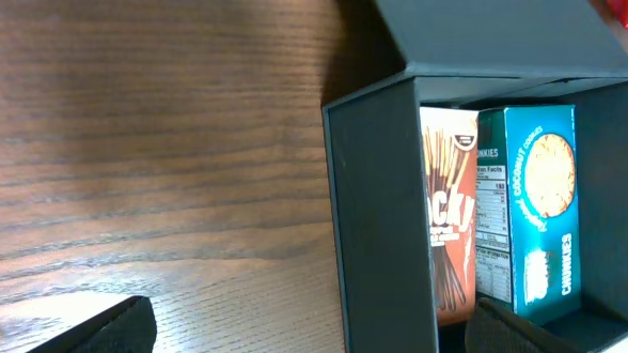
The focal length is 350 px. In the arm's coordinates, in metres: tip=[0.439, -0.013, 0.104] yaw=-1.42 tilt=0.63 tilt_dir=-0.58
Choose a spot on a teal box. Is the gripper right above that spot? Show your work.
Teal box: at (527, 192)
Going straight down, the gripper lands at: (220, 251)
Offset right in the image ≈ 0.197 m
Offset up in the image ≈ 0.035 m
Image right, in the arm's axes = (cos(yaw), sin(yaw)) = (cos(-1.42), sin(-1.42)) = (0.150, -0.989)
Image up, in the arm's axes = (-sin(yaw), cos(yaw)) = (0.989, 0.150)
Move = offset right × image right + offset up × image up = 0.197 × (0.150, -0.989) + 0.035 × (0.989, 0.150) = (0.064, -0.190) m
New position = tip + move = (0.439, -0.013) + (0.064, -0.190) = (0.503, -0.203) m
Length of the move = √(0.064² + (-0.190)²) = 0.200 m
Lined up (within 0.02 m)? 0.200 ≥ 0.02, so no
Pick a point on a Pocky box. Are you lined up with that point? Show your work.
Pocky box: at (449, 124)
Going straight down, the gripper lands at: (220, 251)
Offset right in the image ≈ 0.138 m
Offset up in the image ≈ 0.078 m
Image right, in the arm's axes = (cos(yaw), sin(yaw)) = (cos(-1.42), sin(-1.42)) = (0.150, -0.989)
Image up, in the arm's axes = (-sin(yaw), cos(yaw)) = (0.989, 0.150)
Move = offset right × image right + offset up × image up = 0.138 × (0.150, -0.989) + 0.078 × (0.989, 0.150) = (0.098, -0.125) m
New position = tip + move = (0.439, -0.013) + (0.098, -0.125) = (0.537, -0.138) m
Length of the move = √(0.098² + (-0.125)²) = 0.159 m
Lined up (within 0.02 m)? 0.159 ≥ 0.02, so no
